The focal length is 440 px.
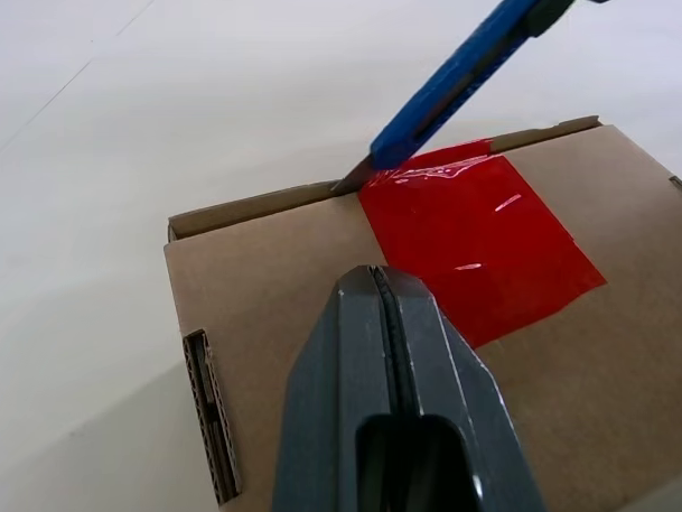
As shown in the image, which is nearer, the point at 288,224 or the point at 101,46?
the point at 288,224

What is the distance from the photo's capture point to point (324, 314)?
0.249ft

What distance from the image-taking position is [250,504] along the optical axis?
0.255ft

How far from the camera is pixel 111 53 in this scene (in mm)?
267

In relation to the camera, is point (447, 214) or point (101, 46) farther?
point (101, 46)

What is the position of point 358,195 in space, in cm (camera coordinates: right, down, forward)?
(0.5, -1.7, 12.6)

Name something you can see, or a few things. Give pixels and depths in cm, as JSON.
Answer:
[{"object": "blue cutter", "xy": [468, 78], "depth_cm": 11.1}]

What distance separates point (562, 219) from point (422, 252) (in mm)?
45

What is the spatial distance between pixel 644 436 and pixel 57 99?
0.293m

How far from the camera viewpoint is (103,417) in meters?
0.139

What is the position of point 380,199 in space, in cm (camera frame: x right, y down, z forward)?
(1.1, -1.6, 12.4)

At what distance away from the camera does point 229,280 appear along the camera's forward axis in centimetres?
10.4

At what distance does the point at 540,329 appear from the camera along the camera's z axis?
104 millimetres

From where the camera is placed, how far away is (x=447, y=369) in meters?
0.062

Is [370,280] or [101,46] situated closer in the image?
[370,280]

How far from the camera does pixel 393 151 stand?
12.1 centimetres

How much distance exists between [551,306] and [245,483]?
8.0 cm

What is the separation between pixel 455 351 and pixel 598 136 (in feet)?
0.400
